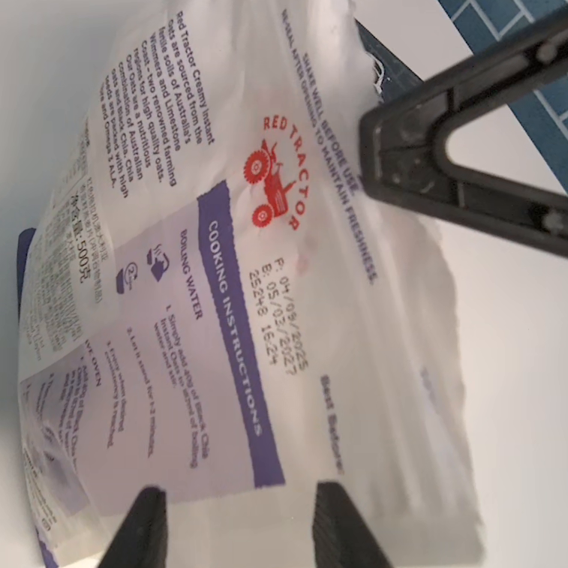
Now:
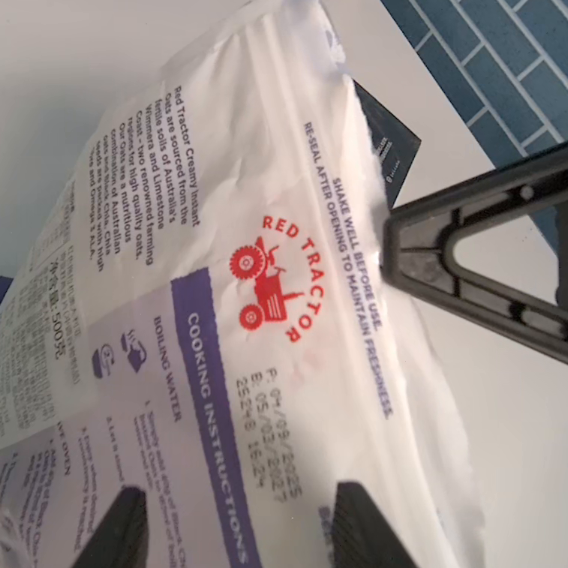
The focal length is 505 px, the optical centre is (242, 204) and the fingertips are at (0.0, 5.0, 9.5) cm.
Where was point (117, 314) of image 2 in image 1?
[146, 235]
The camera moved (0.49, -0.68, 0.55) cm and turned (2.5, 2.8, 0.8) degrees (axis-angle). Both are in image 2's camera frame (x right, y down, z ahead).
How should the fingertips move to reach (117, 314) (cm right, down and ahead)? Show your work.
Same point in image 1: (146, 235)
Lens distortion: small, but non-square pixels can throw off triangulation
Depth ≈ 12.4 cm
Right of the camera ≈ -3.0 cm
Down from the camera ≈ 2.5 cm
From the fingertips = (right, down, depth) − fingertips = (-3.0, 2.5, 12.4) − (0.0, 5.0, 9.5) = (-3.0, -2.5, 2.9) cm
Between the fingers? no
